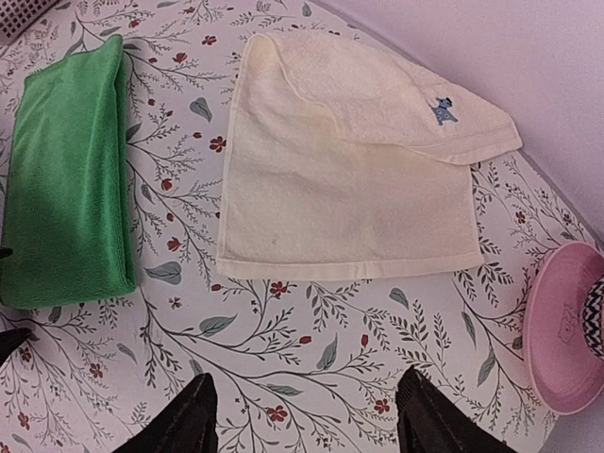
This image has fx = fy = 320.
<question>Must the jaws be moved left so they line up with the green towel at 66,233? Reply YES or NO.</question>
<answer>YES</answer>
<question>Sideways, where's the cream towel at 343,189 compared to the fingertips, in centimeters? Tell me briefly.</question>
<answer>Estimate: 3.5 cm right.</answer>
<question>What forward distance along the approach axis separates the fingertips from the cream towel at 343,189, in centimeters? Tell me briefly.</question>
<answer>About 20.8 cm along the axis.</answer>
<question>Measured only along the gripper's pointing direction, how far away from the fingertips is the green towel at 66,233, in centimeters? Tell me briefly.</question>
<answer>Around 14.6 cm to go.</answer>
